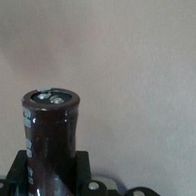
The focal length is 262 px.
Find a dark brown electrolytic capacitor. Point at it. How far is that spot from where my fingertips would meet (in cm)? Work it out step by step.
Where the fingertips would meet: pixel (52, 174), depth ≈ 16.4 cm
Dark brown electrolytic capacitor: pixel (50, 140), depth ≈ 12.4 cm
Ahead = object depth − fingertip depth = 12.4 − 16.4 = -4.0 cm
Right of the fingertips ≈ 0.2 cm
Down from the fingertips ≈ -3.2 cm
Straight-line distance = √(ahead² + right² + down²) = √((-4.0)² + 0.2² + (-3.2)²) = 5.1 cm
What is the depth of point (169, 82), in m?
0.243
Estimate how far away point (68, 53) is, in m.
0.246
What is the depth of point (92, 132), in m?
0.264
